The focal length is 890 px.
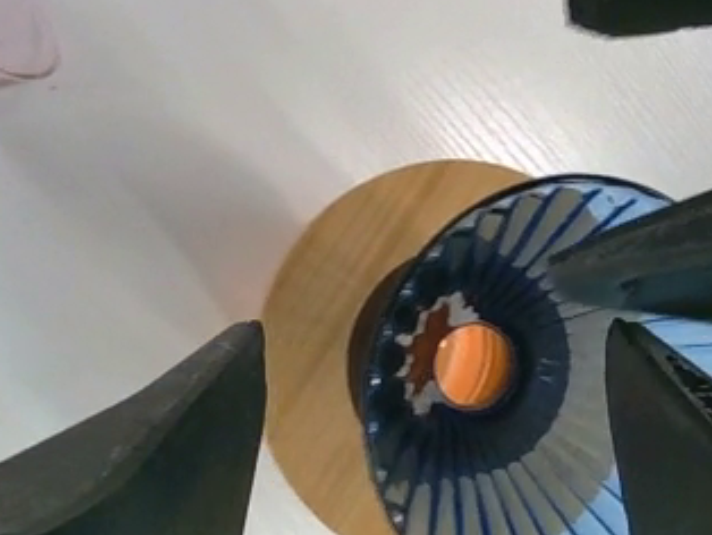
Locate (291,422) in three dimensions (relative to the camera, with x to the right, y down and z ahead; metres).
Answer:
(-0.017, 0.043, 0.253)

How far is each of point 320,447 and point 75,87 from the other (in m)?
0.204

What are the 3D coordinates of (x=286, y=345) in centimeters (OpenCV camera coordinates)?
(-1.9, 2.2, 25.3)

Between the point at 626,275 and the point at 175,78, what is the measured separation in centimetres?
28.9

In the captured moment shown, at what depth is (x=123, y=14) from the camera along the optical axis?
0.380 m

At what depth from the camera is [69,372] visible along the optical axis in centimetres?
37.4

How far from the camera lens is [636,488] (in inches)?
4.98

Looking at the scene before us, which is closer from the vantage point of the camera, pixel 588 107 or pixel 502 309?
pixel 502 309

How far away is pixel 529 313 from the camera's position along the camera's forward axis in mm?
244

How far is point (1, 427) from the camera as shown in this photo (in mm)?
369

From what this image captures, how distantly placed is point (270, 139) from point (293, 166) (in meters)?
0.015

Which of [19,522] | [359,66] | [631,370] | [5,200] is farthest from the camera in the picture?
[359,66]

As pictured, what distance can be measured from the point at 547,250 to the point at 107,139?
22.9cm

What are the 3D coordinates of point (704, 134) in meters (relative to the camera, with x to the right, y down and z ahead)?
(0.177, -0.067, 0.432)

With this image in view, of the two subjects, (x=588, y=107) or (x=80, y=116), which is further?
(x=588, y=107)

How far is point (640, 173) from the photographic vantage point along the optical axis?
42.5 centimetres

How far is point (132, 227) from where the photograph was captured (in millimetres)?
380

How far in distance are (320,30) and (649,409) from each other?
310 mm

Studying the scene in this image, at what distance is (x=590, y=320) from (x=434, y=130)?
18.1 centimetres

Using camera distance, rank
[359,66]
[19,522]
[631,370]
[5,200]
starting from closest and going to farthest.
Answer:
[19,522], [631,370], [5,200], [359,66]

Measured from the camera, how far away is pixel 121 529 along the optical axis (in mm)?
87

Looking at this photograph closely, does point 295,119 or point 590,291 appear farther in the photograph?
point 295,119

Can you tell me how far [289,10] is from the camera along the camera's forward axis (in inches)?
15.48
